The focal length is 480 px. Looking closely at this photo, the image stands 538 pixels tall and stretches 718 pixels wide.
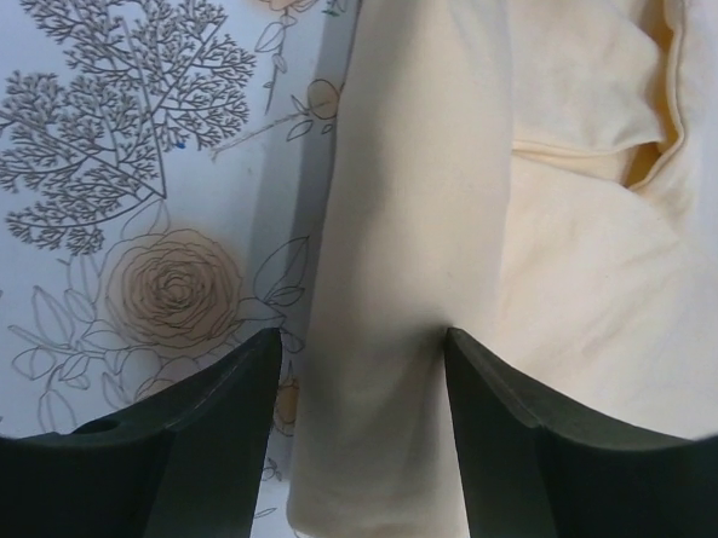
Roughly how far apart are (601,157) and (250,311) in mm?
156

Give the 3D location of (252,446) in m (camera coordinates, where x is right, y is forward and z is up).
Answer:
(-0.025, 0.112, -0.042)

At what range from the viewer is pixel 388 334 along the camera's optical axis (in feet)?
0.456

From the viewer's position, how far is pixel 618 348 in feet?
0.738

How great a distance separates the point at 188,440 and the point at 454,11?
0.135 metres

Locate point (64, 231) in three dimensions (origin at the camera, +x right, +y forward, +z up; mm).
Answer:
(-82, 132, 10)

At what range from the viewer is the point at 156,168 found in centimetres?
14.0

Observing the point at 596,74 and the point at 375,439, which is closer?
the point at 375,439

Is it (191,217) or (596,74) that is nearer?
(191,217)

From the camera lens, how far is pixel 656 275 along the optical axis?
232 millimetres

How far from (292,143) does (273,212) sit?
23 millimetres

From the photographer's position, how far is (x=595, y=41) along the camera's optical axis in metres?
0.188

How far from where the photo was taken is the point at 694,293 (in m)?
0.246

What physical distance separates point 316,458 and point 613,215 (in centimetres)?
15.4

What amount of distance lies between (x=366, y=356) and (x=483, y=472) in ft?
0.165

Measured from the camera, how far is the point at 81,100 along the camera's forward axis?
0.131 metres

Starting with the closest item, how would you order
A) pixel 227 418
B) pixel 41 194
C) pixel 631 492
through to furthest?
pixel 631 492, pixel 227 418, pixel 41 194

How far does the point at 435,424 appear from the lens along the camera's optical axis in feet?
0.492

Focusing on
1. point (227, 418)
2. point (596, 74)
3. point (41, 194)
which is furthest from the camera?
point (596, 74)

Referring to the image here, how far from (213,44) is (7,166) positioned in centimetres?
6.6

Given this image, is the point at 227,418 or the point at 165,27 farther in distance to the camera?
the point at 165,27

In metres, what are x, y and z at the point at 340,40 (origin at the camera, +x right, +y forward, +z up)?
(-0.006, 0.157, 0.075)

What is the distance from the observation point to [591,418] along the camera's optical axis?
0.077 m
